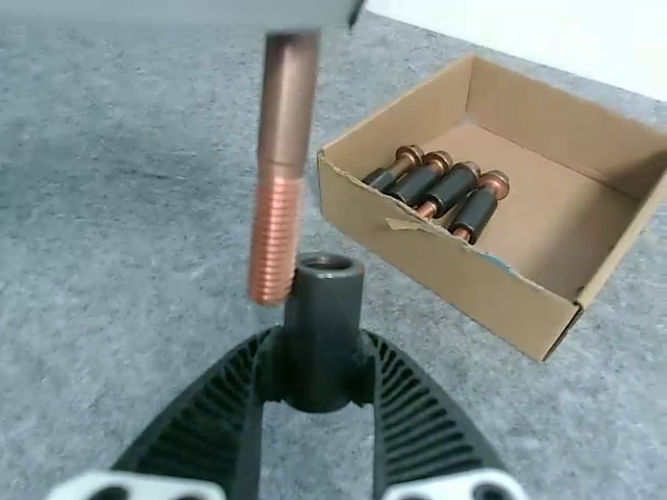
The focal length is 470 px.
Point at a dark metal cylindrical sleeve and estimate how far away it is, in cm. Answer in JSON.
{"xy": [473, 218], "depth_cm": 27.3}
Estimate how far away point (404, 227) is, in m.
0.23
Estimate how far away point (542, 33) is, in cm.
41.1
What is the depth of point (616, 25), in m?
0.38
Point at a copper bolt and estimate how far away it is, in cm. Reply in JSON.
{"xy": [290, 57], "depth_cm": 8.4}
